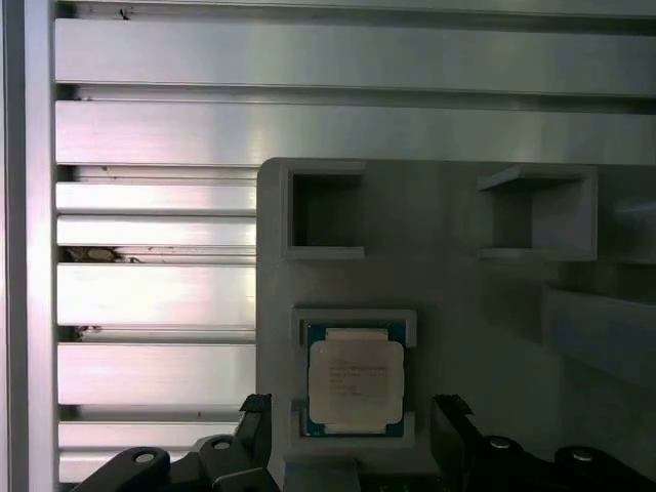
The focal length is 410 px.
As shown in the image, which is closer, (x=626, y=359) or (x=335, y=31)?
(x=626, y=359)

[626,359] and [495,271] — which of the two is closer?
[626,359]

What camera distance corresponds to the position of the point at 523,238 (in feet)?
0.65

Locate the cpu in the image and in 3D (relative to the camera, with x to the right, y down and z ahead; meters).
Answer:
[356,382], at (0.013, 0.060, 0.183)

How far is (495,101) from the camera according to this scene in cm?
20.4

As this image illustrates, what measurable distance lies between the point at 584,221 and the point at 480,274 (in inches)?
2.05

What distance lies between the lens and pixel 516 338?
0.656 feet

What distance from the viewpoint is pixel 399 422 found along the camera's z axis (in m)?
0.19

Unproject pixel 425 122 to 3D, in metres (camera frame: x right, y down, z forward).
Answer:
(0.049, -0.064, 0.201)

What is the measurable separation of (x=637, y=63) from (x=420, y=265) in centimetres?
15.2

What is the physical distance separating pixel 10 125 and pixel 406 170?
0.20 meters

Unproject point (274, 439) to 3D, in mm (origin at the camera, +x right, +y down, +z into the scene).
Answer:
(-26, 92, 198)

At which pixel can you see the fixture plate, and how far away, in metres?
(461, 288), 0.198 metres

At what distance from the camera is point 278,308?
19.6 centimetres

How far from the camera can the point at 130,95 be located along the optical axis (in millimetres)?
199

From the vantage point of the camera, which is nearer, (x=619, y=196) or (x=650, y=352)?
(x=650, y=352)

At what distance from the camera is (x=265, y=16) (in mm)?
199

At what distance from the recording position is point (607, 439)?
20.3 cm

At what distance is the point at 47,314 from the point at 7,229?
0.05 meters
